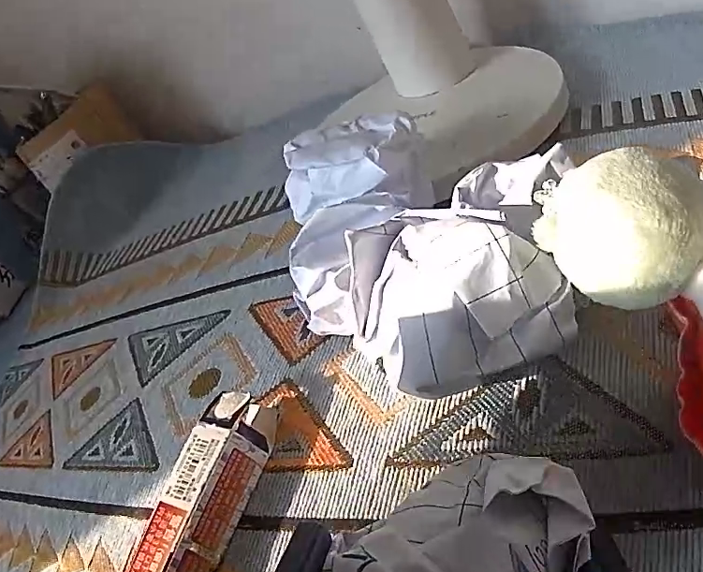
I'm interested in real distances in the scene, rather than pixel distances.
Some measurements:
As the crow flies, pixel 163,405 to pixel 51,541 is 9 cm.
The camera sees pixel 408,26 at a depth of 29 cm.
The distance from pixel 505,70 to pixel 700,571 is 27 cm.
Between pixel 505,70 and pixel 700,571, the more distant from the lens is pixel 505,70.
